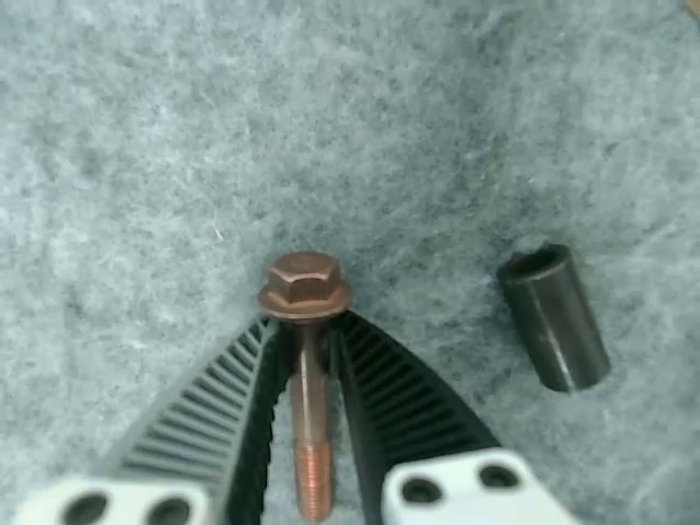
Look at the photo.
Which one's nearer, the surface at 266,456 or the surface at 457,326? the surface at 266,456
